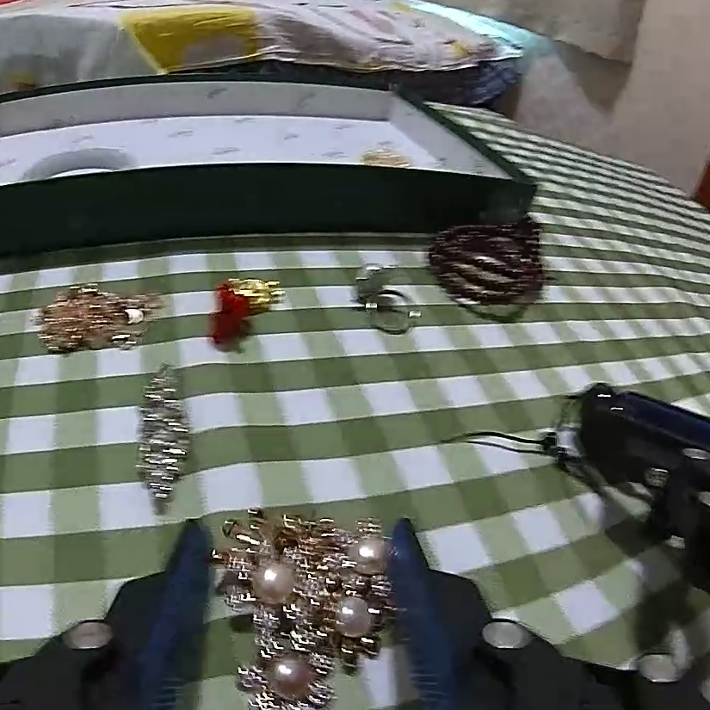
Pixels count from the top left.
(1) A cursor meant for the pearl brooch was placed on the silver leaf pin by mistake. Which direction, as seen in this photo, corrects it: right or left?
Solution: right
(2) If this photo were printed on thin paper and held up to a light, would the silver leaf pin look to the right or left of the pearl brooch when seen from the back?
Solution: right
